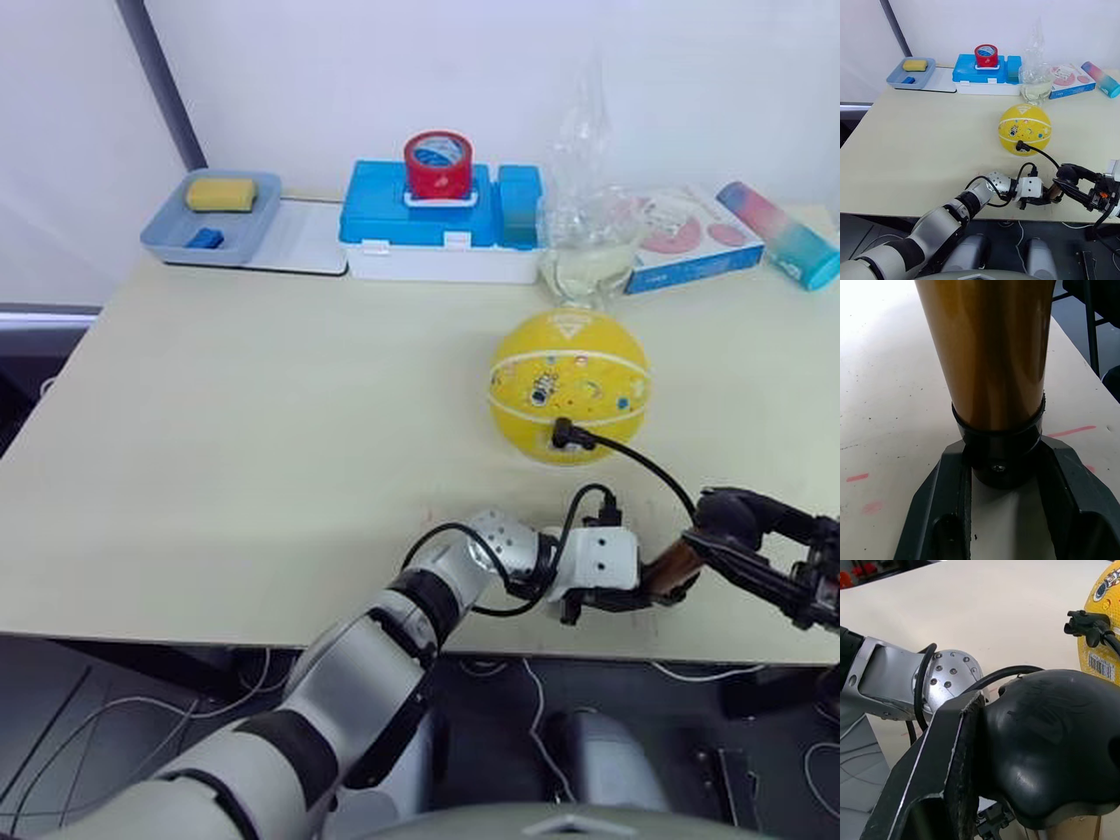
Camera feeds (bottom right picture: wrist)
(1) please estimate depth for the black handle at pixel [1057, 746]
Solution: Approximately 7 cm
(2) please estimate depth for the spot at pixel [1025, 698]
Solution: Approximately 8 cm
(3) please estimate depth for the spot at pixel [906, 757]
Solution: Approximately 7 cm
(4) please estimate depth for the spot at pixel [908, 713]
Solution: Approximately 27 cm
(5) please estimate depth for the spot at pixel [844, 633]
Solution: Approximately 25 cm
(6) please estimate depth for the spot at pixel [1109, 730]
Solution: Approximately 7 cm
